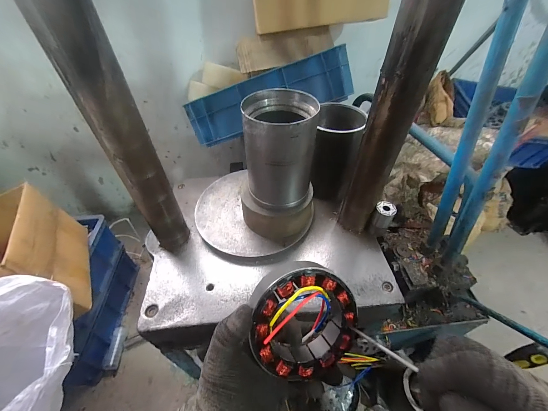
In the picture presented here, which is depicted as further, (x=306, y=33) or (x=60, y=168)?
(x=60, y=168)

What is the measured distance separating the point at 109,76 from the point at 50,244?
1.482 ft

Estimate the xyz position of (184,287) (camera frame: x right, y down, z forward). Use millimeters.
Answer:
(-164, 151, 450)

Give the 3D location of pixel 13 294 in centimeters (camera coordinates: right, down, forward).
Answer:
(-41.5, 14.1, 38.9)

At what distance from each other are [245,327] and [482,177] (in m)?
0.446

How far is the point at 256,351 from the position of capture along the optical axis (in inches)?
9.42

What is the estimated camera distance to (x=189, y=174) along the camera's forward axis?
3.583ft

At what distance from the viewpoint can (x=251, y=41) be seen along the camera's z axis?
1.999 feet

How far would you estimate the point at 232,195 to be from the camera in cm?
58.4

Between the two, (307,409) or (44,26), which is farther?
(307,409)

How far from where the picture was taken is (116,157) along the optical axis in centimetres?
34.6

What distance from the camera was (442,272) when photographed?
531mm

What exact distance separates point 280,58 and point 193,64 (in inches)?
14.15

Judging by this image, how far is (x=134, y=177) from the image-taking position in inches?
15.10

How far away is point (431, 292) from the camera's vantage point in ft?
1.892

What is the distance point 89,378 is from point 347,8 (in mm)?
1192

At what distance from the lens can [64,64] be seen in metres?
0.266

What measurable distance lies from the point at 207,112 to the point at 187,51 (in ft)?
0.986

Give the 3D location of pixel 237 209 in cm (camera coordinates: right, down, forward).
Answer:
(-8.3, 1.0, 54.9)

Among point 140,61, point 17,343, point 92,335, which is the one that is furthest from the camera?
point 140,61

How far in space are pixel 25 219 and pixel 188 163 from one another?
604 mm

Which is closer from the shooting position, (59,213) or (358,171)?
(358,171)

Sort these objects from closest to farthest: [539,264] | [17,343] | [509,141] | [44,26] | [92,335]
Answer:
1. [44,26]
2. [509,141]
3. [17,343]
4. [92,335]
5. [539,264]
